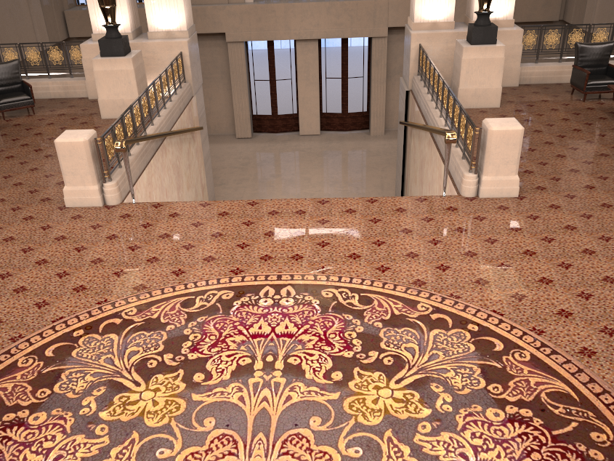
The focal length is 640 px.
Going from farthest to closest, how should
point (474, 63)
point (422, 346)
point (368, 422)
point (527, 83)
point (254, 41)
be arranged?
point (254, 41) > point (527, 83) > point (474, 63) > point (422, 346) > point (368, 422)

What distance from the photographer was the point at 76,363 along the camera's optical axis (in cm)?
490

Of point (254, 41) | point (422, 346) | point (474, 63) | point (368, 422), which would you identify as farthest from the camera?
point (254, 41)

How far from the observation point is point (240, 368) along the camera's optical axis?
4.78m

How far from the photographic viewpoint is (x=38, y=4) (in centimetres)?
1683

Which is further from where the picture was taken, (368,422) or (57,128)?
(57,128)

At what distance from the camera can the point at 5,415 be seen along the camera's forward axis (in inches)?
172

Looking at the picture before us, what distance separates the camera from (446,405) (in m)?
4.33

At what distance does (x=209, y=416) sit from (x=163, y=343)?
39.7 inches

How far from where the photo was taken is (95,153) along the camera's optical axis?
7606mm

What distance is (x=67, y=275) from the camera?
6176 millimetres

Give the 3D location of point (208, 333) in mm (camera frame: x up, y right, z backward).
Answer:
(-847, -810, -5218)

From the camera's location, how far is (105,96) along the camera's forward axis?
10885 millimetres

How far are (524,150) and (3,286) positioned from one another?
671 cm

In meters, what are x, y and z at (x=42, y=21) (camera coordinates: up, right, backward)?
(5.29, -6.75, -16.99)

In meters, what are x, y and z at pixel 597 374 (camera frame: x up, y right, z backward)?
(-1.05, 2.11, -4.58)

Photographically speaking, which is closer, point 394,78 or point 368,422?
point 368,422

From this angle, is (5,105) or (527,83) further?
(527,83)

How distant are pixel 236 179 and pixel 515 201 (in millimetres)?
10138

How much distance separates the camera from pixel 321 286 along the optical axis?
5.85m

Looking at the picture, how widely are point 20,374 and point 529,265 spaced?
4530mm

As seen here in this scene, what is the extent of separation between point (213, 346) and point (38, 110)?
8293mm

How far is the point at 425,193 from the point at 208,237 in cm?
445
